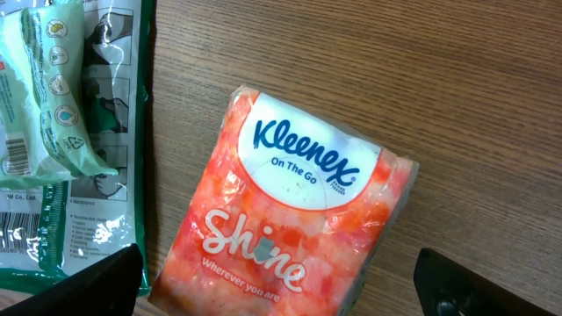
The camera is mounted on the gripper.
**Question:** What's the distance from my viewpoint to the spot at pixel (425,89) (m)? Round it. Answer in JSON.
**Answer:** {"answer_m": 0.17}

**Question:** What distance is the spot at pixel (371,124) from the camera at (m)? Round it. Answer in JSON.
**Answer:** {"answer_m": 0.18}

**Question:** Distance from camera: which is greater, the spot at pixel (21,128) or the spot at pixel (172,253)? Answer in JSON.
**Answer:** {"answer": "spot at pixel (21,128)"}

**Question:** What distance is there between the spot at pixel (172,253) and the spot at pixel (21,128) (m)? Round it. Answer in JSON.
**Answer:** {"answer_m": 0.17}

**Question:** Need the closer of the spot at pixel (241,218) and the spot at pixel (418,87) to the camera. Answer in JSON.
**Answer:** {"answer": "spot at pixel (241,218)"}

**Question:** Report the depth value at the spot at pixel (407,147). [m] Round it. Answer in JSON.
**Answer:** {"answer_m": 0.17}

